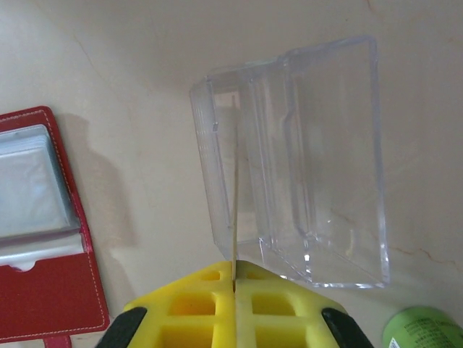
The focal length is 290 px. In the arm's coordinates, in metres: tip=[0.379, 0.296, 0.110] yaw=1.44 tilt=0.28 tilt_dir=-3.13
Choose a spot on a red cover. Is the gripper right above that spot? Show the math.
Red cover: pixel (52, 300)
Going straight down, the gripper lands at: (239, 201)
Error right in the image ≈ -0.130 m
Error up in the image ≈ -0.076 m
Image right, in the arm's axes = (cos(yaw), sin(yaw)) = (cos(1.44), sin(1.44)) = (0.130, 0.991)
Image up, in the arm's axes = (-sin(yaw), cos(yaw)) = (-0.991, 0.130)
Move = error right · image right + error up · image up = -0.130 · (0.130, 0.991) + (-0.076) · (-0.991, 0.130) = (0.058, -0.139) m
New position = tip + move = (0.379, 0.296) + (0.058, -0.139) = (0.437, 0.157) m
Distance to move = √(0.058² + (-0.139)²) = 0.151 m
Lined up (within 0.02 m)? 0.151 ≥ 0.02, so no
